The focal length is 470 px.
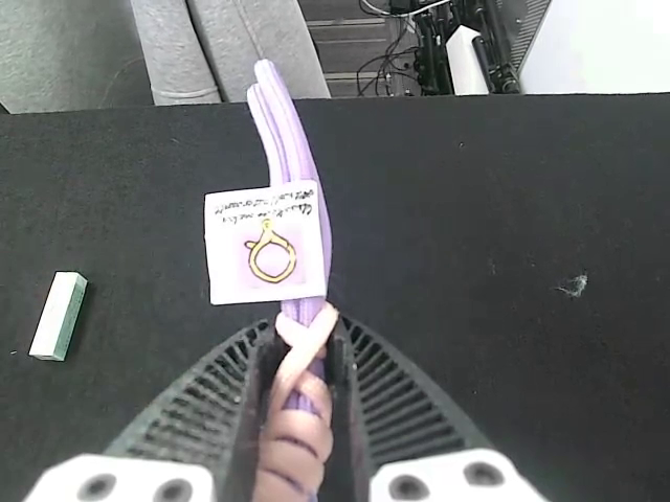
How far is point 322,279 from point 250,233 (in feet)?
0.078

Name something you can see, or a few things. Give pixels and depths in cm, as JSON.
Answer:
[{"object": "white-and-green block", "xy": [58, 314], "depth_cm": 33.3}, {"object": "paper tag", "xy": [264, 240], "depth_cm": 13.1}]

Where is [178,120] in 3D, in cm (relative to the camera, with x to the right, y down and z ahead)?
(-12.9, -10.6, 40.9)

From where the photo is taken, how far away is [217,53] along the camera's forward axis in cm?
48.5

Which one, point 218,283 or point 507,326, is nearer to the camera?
point 218,283

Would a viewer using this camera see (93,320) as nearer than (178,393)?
No

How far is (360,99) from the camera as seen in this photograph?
408mm

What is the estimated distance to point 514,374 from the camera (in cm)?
31.5

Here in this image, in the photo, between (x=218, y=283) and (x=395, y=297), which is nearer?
(x=218, y=283)

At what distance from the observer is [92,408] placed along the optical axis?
12.66 inches

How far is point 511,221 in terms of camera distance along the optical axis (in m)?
0.358

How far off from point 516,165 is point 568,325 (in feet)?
0.423

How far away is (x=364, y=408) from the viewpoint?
3.96 inches

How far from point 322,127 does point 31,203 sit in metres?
0.245

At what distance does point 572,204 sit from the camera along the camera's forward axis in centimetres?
36.1

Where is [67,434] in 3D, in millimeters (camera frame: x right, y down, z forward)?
(-173, 127, 316)

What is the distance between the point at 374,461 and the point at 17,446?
32.8 cm

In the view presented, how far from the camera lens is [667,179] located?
36.5 centimetres
